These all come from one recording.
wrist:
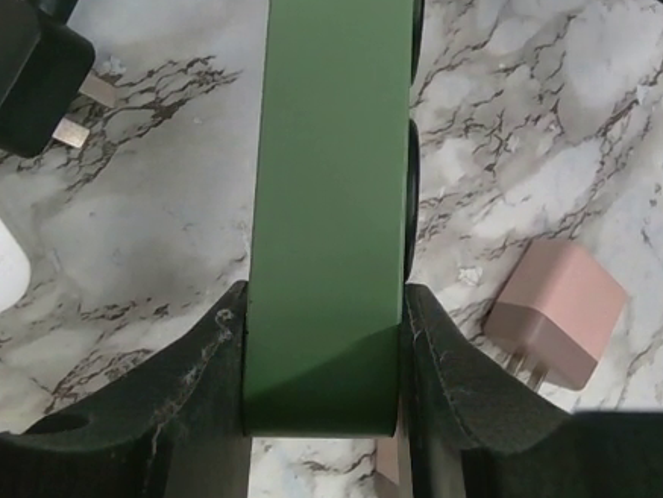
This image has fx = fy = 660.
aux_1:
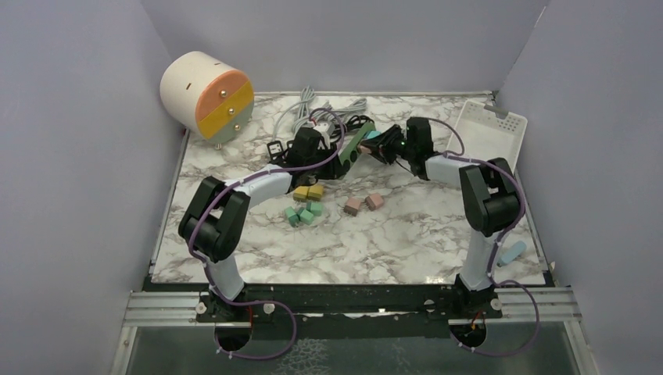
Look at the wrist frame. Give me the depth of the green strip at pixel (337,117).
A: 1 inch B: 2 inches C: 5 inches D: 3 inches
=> C
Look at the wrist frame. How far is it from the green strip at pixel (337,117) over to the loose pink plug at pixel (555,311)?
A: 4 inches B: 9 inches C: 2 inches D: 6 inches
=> D
